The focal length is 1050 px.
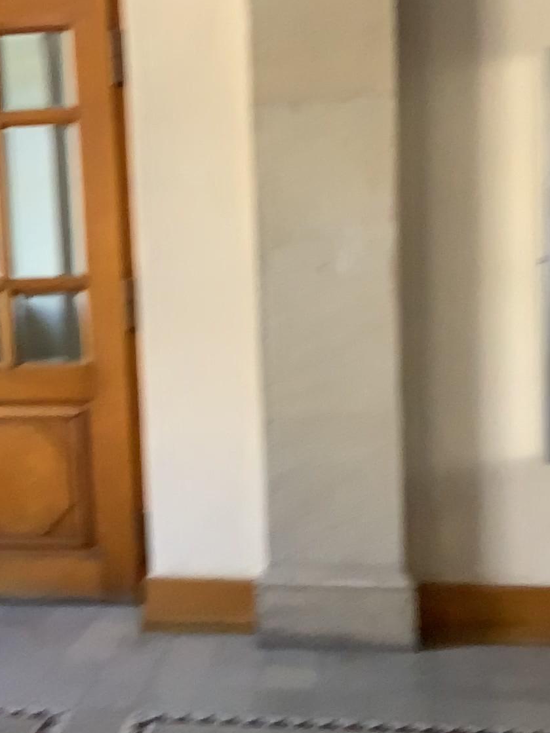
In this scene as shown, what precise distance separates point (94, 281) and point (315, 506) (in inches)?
52.3

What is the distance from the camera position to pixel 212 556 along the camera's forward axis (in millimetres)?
4237

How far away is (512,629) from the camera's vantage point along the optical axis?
13.5ft

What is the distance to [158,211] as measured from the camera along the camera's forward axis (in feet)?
13.4

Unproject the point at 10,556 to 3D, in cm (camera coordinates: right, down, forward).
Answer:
(-116, 83, 462)

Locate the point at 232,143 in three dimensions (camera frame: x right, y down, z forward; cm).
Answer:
(-16, -84, 393)

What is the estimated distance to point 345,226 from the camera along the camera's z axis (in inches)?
154

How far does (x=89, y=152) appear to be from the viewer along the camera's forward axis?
435 centimetres

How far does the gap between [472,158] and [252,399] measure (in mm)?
1233

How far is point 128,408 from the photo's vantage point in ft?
14.6

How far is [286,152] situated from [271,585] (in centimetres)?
165

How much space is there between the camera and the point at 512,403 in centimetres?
394

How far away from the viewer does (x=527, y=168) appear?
376 cm

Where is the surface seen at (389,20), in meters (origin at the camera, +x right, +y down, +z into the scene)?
(0.42, -1.28, 3.86)

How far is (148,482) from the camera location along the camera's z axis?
4238mm
